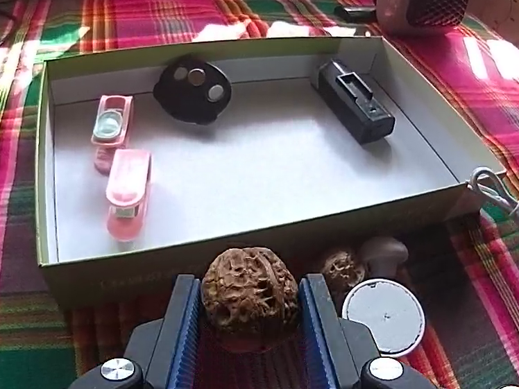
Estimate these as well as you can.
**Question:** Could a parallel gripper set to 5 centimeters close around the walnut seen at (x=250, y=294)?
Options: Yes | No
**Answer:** Yes

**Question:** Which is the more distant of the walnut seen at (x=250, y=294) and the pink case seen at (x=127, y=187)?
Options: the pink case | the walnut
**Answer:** the pink case

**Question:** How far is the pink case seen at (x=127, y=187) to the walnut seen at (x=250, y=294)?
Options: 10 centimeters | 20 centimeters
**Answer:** 10 centimeters

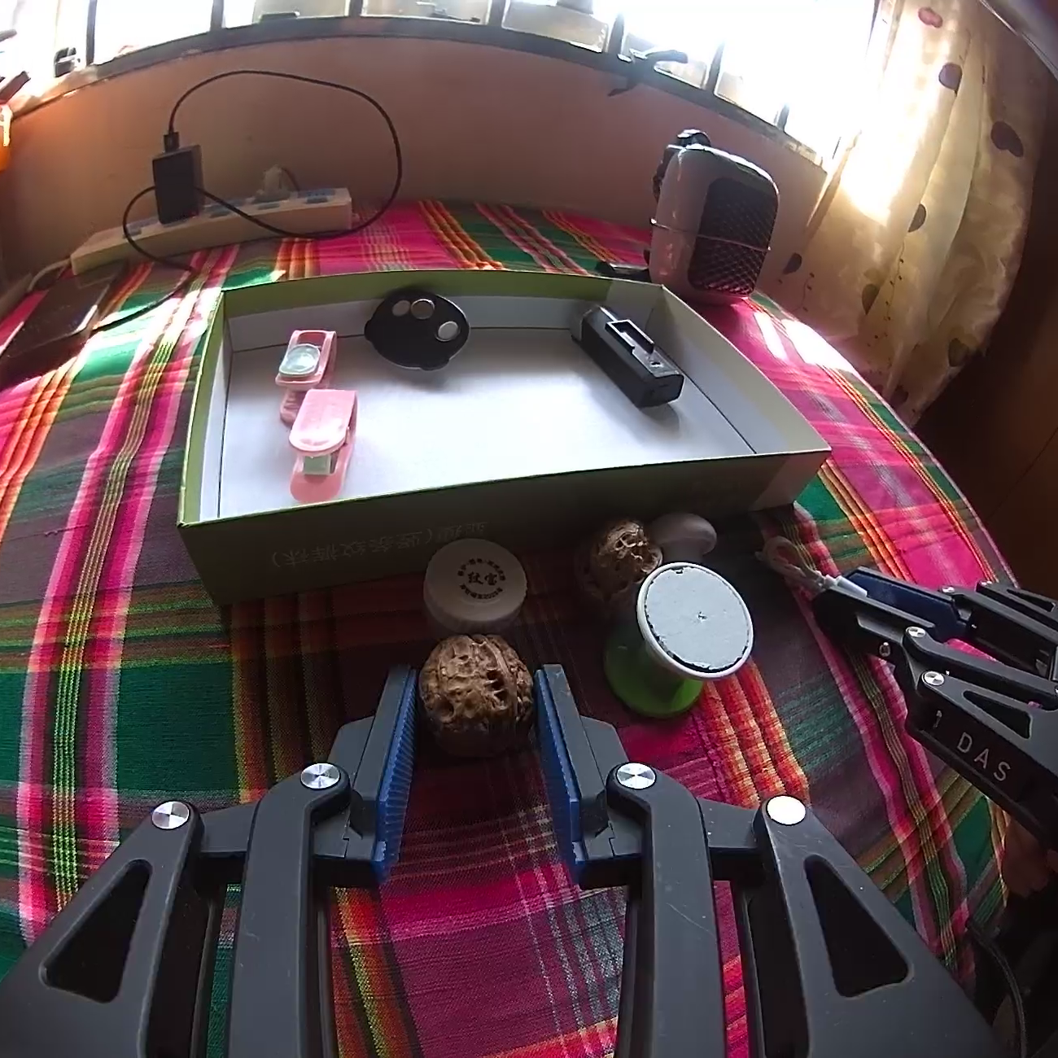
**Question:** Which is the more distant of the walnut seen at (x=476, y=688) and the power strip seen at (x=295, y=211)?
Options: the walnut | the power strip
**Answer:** the power strip

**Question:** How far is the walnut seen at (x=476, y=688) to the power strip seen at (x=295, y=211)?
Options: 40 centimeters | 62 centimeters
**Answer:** 40 centimeters

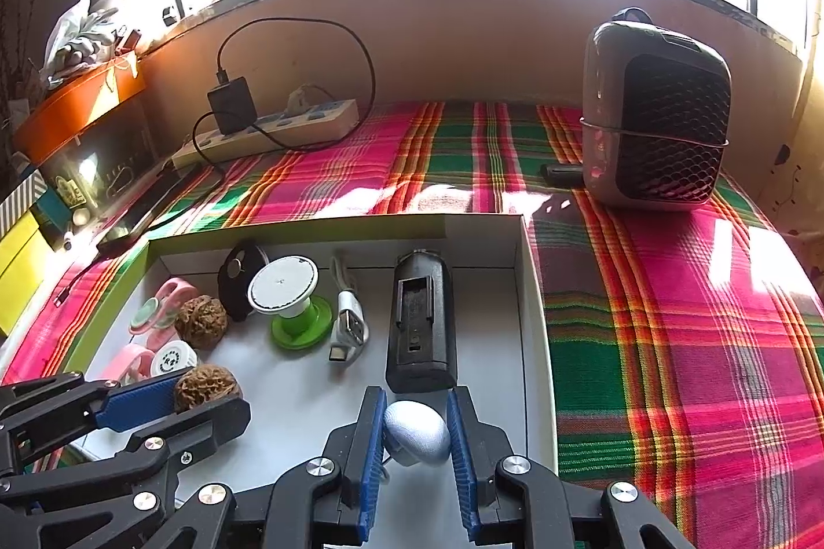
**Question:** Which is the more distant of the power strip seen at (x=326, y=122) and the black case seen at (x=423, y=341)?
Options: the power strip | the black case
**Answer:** the power strip

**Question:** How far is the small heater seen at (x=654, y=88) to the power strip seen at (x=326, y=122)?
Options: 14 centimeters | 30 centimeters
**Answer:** 30 centimeters

